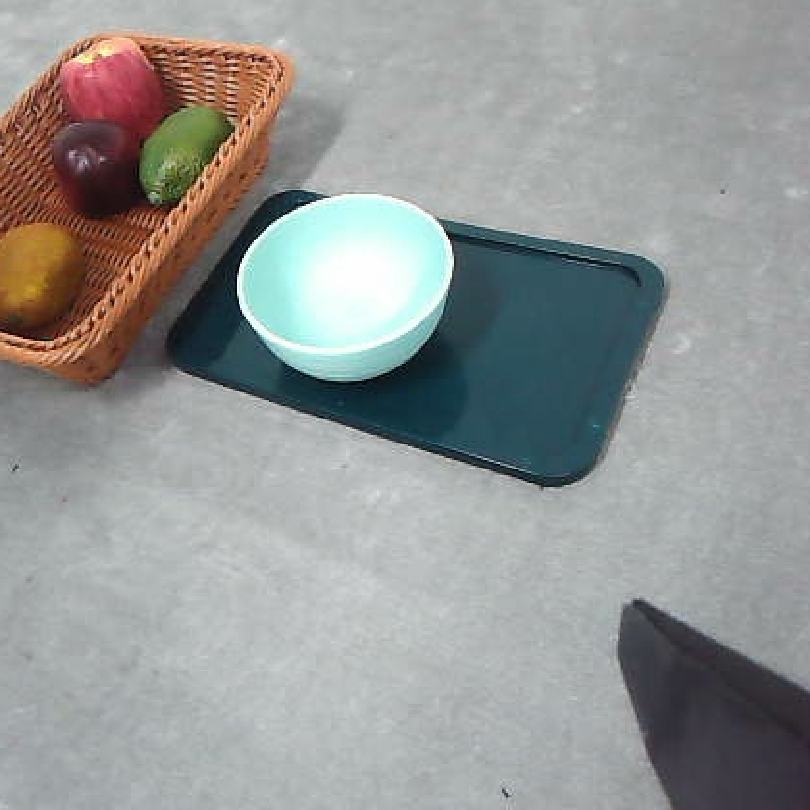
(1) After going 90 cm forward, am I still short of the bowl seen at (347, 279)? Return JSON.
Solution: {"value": false}
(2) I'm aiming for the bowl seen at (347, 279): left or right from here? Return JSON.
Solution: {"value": "right"}
